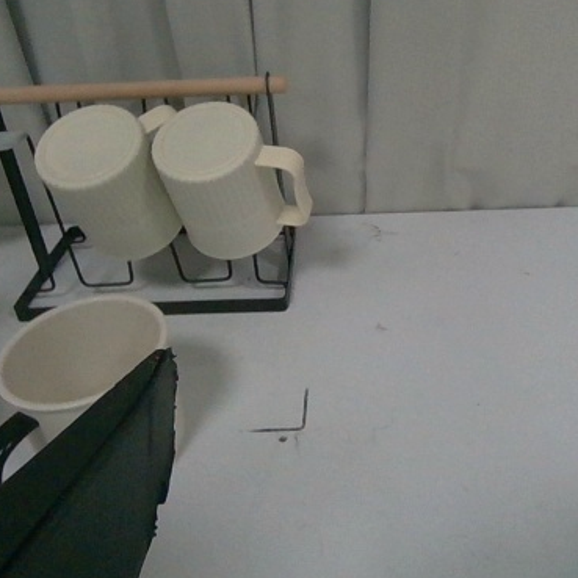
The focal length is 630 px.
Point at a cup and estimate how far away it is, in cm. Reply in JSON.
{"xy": [213, 158], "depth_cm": 41.2}
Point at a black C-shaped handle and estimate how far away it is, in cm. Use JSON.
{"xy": [11, 433], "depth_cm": 31.7}
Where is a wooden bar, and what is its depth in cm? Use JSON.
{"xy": [220, 86], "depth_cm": 47.9}
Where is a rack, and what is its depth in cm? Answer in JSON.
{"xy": [271, 290], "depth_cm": 53.1}
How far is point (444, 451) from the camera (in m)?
0.391
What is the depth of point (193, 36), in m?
0.503
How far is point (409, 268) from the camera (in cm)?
56.2
